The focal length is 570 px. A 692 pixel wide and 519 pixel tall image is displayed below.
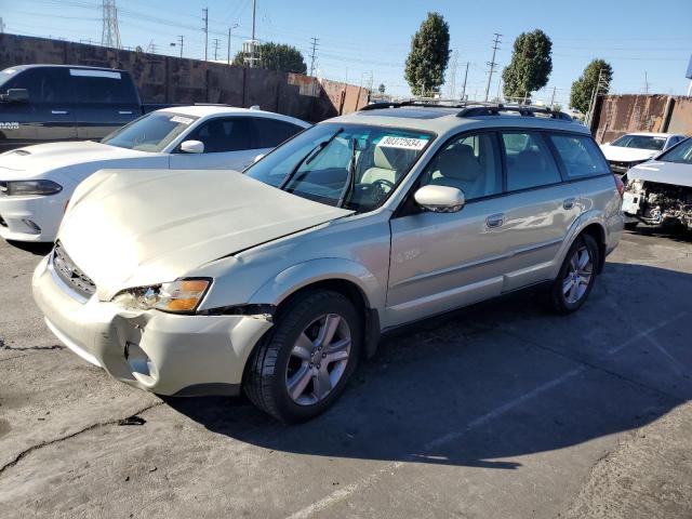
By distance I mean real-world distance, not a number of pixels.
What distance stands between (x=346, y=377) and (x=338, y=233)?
2.83 ft

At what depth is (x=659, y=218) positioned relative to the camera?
8.88 meters

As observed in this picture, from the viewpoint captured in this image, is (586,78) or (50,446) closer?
(50,446)

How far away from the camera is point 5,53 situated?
15.8 metres

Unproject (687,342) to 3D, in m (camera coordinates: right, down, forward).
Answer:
(2.91, 0.71, 4.87)

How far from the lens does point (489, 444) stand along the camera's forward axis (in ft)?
10.3

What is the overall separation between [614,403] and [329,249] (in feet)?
7.19

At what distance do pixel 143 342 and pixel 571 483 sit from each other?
2215mm

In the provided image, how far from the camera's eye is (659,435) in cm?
339

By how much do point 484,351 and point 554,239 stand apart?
3.77 feet

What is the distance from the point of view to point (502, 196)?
13.7 ft

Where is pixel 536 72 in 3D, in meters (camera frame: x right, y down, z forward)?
(15.02, -14.68, 44.88)

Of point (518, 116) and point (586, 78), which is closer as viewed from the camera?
point (518, 116)

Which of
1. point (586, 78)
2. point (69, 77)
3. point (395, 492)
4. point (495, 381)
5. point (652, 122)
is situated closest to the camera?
point (395, 492)

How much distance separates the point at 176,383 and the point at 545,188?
128 inches

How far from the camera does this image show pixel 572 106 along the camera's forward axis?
4588cm

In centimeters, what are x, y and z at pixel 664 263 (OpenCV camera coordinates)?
(425, 5, 761)

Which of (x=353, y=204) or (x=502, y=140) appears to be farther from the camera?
(x=502, y=140)

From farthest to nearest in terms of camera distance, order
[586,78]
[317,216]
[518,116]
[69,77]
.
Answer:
[586,78] → [69,77] → [518,116] → [317,216]

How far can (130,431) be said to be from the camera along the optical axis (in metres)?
2.99

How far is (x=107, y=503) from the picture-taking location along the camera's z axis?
2.46m

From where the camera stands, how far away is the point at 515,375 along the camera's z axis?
3.99 metres

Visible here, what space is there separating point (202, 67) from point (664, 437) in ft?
62.7
